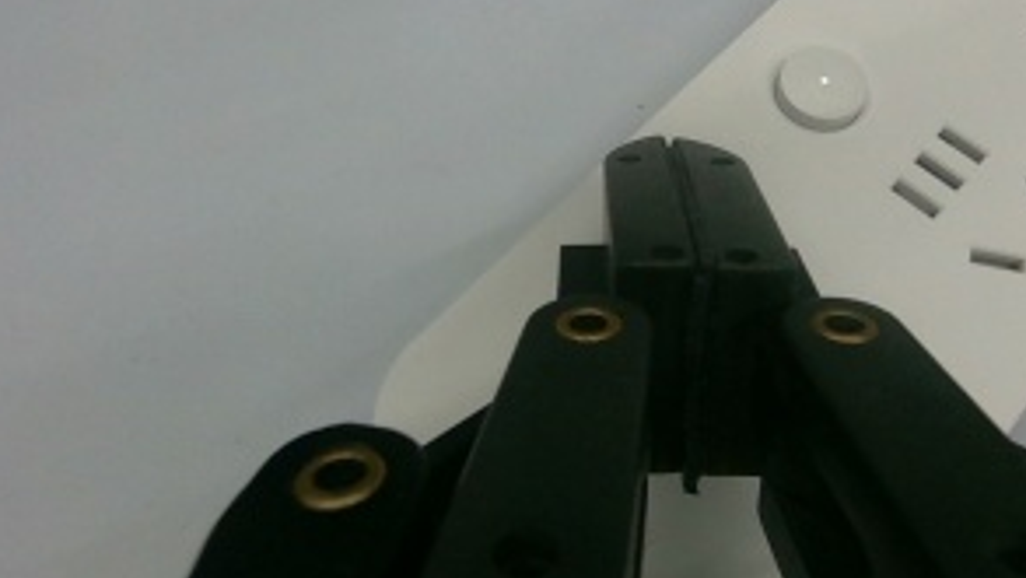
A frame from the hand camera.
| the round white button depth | 0.121 metres |
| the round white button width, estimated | 0.015 metres |
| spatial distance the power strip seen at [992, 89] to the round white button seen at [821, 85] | 0.028 metres |
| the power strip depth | 0.122 metres |
